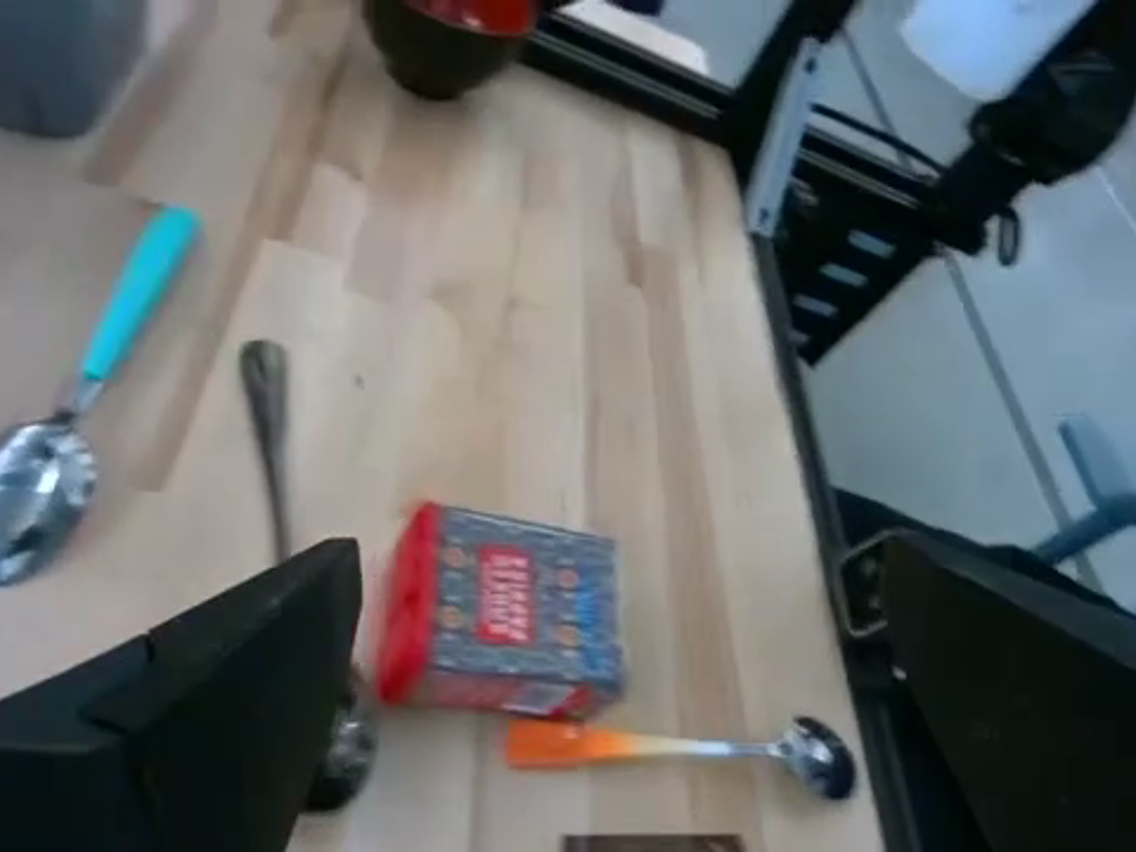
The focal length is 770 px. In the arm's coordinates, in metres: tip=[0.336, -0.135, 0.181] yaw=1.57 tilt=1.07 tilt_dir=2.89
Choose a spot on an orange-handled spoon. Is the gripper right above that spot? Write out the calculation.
Orange-handled spoon: at (680, 746)
Spot straight below the gripper: (345, 828)
Error right in the image ≈ 0.123 m
Error up in the image ≈ 0.036 m
Image right, in the arm's axes = (cos(yaw), sin(yaw)) = (cos(1.57), sin(1.57)) = (0.001, 1.000)
Image up, in the arm's axes = (-sin(yaw), cos(yaw)) = (-1.000, 0.001)
Move = error right · image right + error up · image up = 0.123 · (0.001, 1.000) + 0.036 · (-1.000, 0.001) = (-0.036, 0.123) m
Goal = tip + move = (0.336, -0.135) + (-0.036, 0.123) = (0.300, -0.012) m
Distance to move = √((-0.036)² + 0.123²) = 0.128 m
Lined up (within 0.02 m)? 0.128 ≥ 0.02, so no
